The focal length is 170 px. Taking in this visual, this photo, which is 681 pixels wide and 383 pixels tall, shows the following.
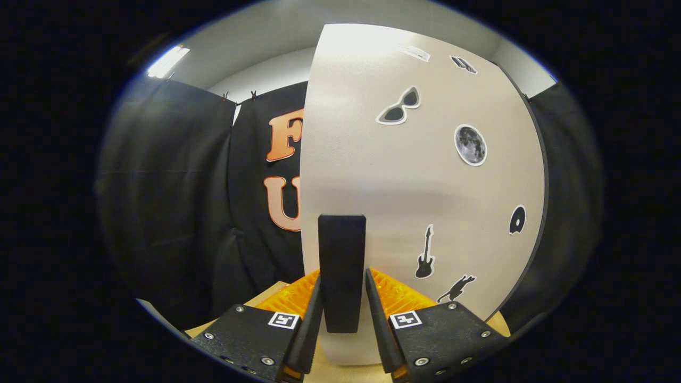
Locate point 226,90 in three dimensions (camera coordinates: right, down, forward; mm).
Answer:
(-939, -980, 862)

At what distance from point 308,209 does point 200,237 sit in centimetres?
95.9

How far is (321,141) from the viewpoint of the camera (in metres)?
0.149

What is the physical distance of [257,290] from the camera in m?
0.907

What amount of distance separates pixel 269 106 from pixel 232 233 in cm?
92.6

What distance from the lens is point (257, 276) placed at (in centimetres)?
90.6

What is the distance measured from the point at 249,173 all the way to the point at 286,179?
271 millimetres

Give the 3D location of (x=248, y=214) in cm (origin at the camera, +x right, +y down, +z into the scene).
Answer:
(-56.7, 10.8, 90.3)

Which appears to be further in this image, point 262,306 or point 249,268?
point 249,268

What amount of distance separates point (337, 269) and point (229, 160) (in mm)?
1123

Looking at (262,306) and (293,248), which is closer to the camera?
(262,306)

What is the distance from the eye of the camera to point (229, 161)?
0.907 metres

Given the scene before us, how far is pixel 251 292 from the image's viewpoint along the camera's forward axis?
881 millimetres

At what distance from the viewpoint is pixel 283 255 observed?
87.3 cm

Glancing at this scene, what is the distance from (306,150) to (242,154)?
3.216 feet

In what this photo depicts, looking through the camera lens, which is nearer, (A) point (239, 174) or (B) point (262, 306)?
(B) point (262, 306)

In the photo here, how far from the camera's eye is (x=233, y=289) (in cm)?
79.0

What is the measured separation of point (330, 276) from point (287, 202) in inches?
30.66

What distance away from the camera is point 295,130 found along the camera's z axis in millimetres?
816

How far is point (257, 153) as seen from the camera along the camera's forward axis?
34.61 inches

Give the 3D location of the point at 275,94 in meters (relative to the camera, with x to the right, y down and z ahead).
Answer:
(-0.443, -0.751, 0.850)
